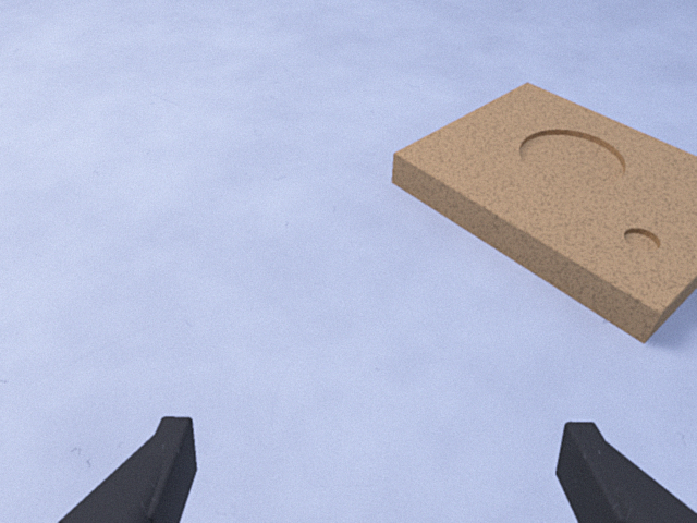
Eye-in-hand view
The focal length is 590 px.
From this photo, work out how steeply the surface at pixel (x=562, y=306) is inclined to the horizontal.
Around 0 degrees.
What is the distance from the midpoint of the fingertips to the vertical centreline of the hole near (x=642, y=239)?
Around 16 cm.
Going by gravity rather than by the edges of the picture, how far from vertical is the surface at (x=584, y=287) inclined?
Around 0 degrees.
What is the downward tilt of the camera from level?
Around 44 degrees.
